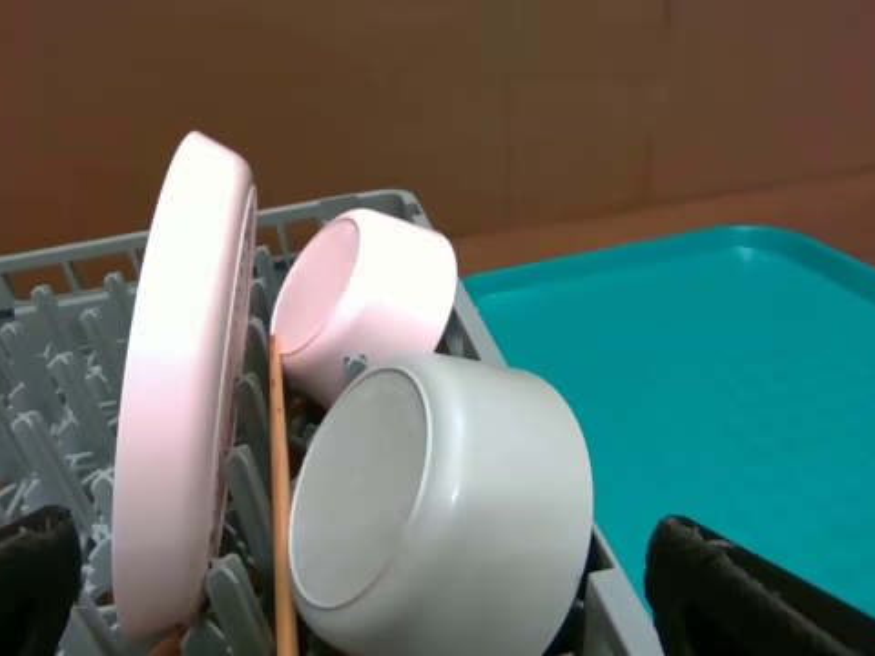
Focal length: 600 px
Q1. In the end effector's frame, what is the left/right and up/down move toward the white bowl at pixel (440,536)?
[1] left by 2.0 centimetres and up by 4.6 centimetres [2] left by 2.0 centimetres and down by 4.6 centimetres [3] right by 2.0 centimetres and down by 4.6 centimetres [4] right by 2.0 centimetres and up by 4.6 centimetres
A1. 3

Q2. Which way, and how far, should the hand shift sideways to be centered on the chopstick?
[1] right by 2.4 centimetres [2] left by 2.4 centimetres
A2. 2

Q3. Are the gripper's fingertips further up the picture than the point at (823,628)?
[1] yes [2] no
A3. 1

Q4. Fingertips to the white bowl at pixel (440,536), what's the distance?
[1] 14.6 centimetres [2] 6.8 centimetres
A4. 2

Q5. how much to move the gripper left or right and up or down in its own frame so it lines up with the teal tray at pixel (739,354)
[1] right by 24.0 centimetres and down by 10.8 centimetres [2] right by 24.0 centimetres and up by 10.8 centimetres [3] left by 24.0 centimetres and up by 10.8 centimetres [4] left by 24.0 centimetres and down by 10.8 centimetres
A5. 1

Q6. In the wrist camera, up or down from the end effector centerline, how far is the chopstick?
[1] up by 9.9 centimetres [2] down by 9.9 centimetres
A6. 2

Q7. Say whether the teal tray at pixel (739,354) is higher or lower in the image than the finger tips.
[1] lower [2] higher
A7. 2

